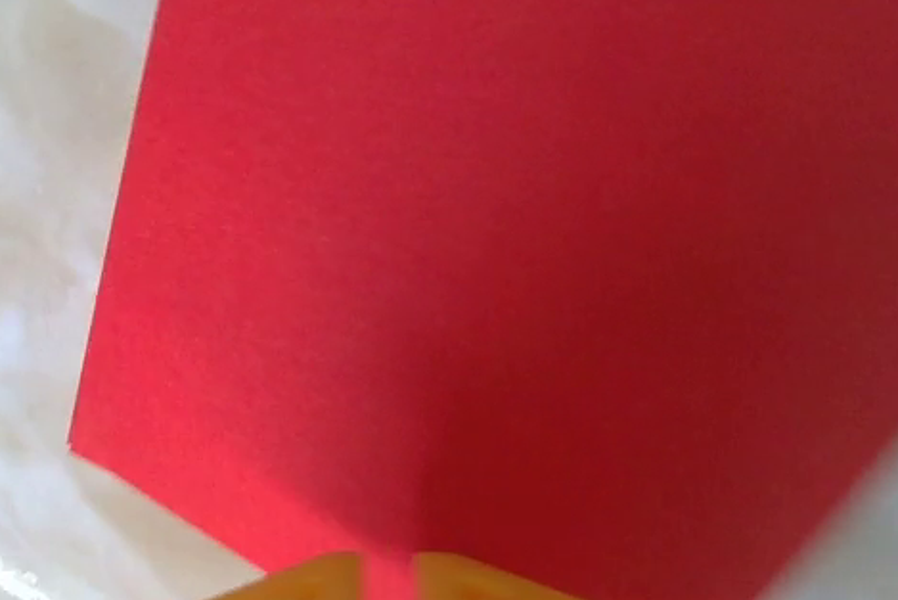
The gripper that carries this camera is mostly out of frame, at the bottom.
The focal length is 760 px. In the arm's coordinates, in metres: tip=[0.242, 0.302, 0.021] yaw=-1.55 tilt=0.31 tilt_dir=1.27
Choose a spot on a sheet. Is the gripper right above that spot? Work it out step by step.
Sheet: pixel (540, 219)
Where the gripper would land: (415, 535)
Offset right in the picture ≈ 0.014 m
Offset up in the picture ≈ 0.045 m
Picture right, in the arm's axes = (cos(yaw), sin(yaw)) = (cos(-1.55), sin(-1.55)) = (0.021, -1.000)
Picture up, in the arm's axes = (-sin(yaw), cos(yaw)) = (1.000, 0.021)
Move = offset right · picture right + offset up · picture up = 0.014 · (0.021, -1.000) + 0.045 · (1.000, 0.021) = (0.045, -0.013) m
Target = tip + move = (0.242, 0.302) + (0.045, -0.013) = (0.287, 0.289) m
Distance to move = √(0.045² + (-0.013)²) = 0.047 m
Lined up (within 0.02 m)? 0.047 ≥ 0.02, so no
